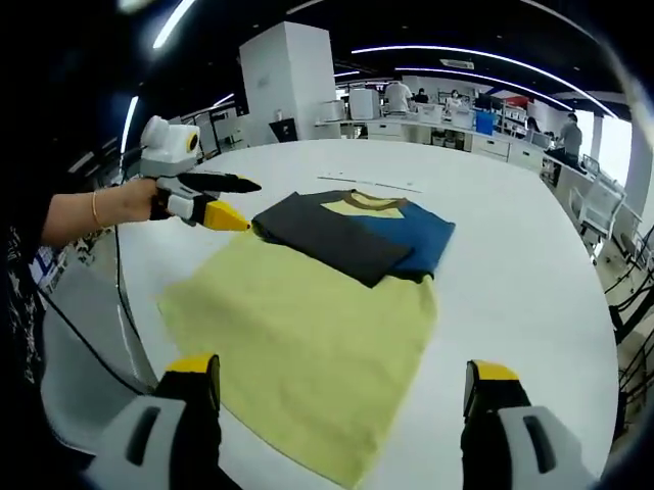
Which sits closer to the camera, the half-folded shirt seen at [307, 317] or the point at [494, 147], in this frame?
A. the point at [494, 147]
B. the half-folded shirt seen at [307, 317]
B.

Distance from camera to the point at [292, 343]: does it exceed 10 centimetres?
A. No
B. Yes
B.

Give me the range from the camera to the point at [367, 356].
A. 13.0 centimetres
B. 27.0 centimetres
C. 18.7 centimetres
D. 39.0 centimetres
C.

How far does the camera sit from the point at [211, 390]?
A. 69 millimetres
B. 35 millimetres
A.

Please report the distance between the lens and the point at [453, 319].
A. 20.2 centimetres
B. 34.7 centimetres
A.

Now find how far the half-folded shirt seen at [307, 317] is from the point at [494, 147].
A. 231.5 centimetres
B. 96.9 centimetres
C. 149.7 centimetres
A.

